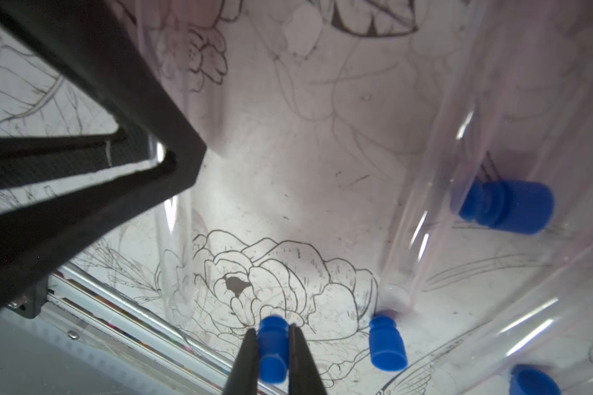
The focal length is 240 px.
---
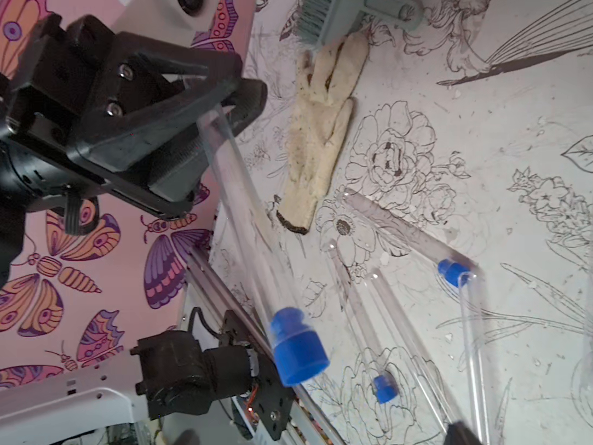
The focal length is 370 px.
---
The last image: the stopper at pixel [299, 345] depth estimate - 0.115 m.
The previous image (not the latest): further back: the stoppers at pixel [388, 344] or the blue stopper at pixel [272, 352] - The stoppers.
